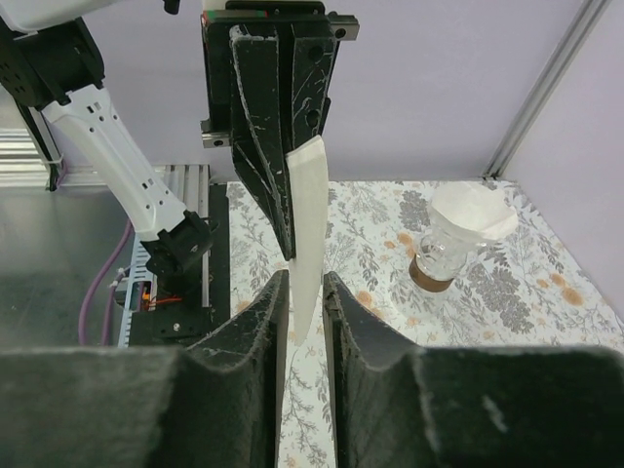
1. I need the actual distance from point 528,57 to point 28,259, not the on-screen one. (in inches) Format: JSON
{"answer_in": 40.0}
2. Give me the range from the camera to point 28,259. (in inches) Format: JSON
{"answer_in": 24.7}
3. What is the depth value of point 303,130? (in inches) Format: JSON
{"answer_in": 8.0}
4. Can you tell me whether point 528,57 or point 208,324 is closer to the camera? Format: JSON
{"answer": "point 208,324"}
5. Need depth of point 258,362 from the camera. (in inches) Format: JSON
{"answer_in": 2.7}
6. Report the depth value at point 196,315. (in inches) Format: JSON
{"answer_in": 23.2}
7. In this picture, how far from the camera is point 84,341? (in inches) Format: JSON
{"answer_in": 21.5}
